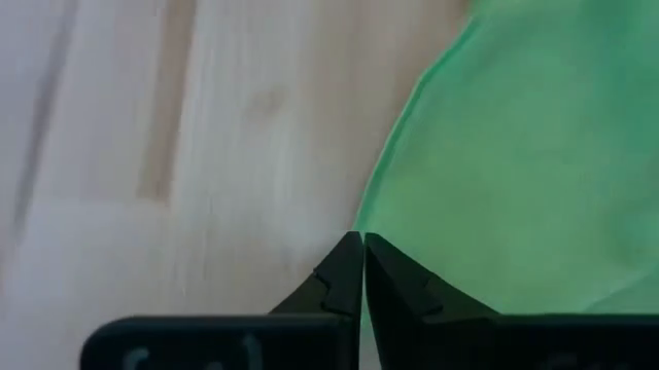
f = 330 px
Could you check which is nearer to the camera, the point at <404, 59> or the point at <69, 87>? the point at <69, 87>
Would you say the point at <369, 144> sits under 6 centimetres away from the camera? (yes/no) no
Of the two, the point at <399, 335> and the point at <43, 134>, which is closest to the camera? the point at <399, 335>
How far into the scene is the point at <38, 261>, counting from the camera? approx. 10.7 centimetres
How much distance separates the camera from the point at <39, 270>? approx. 10.6 centimetres
